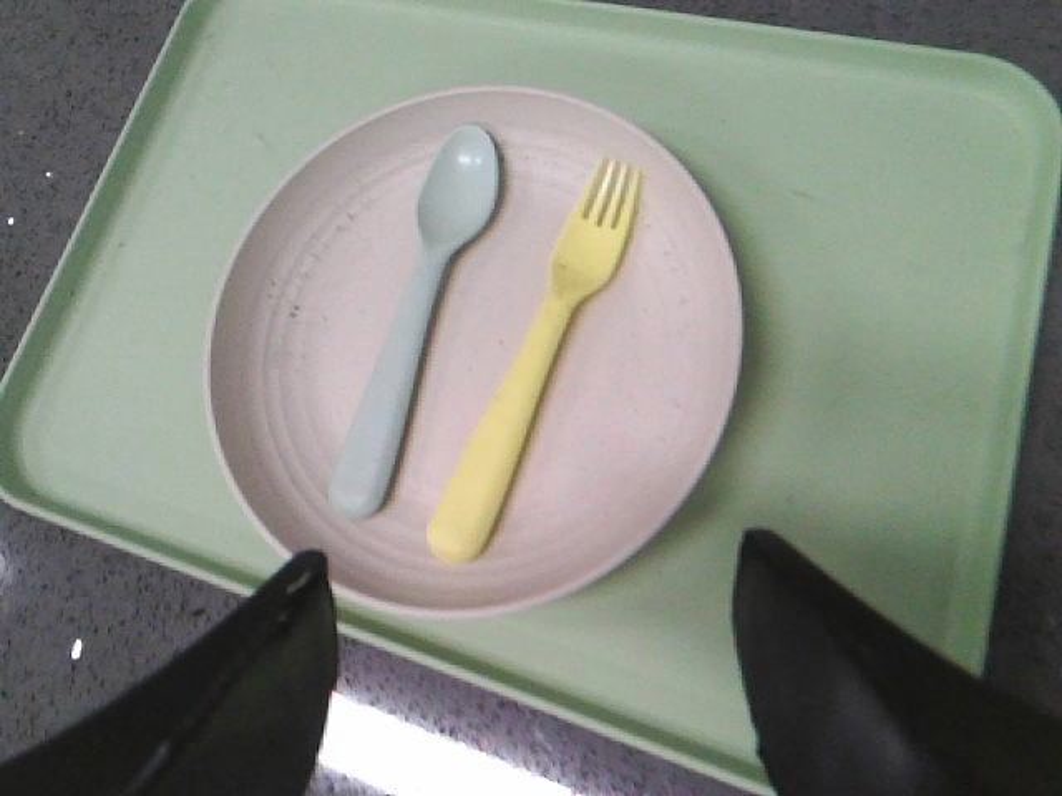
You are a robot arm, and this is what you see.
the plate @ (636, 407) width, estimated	19.7 cm.
